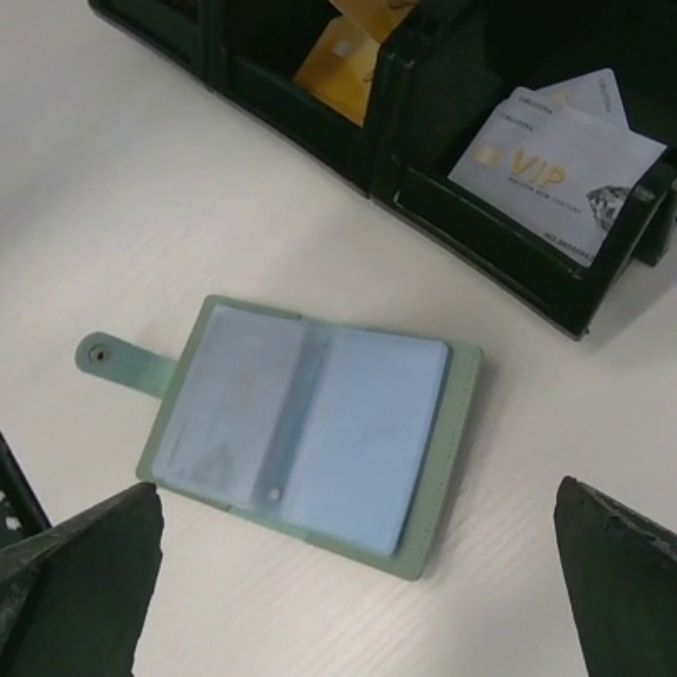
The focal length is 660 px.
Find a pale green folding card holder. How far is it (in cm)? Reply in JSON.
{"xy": [111, 359], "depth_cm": 32.5}
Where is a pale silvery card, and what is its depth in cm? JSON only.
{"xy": [557, 168], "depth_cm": 30.3}
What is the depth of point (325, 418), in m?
0.307
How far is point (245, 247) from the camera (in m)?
0.355
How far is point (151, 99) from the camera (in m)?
0.403
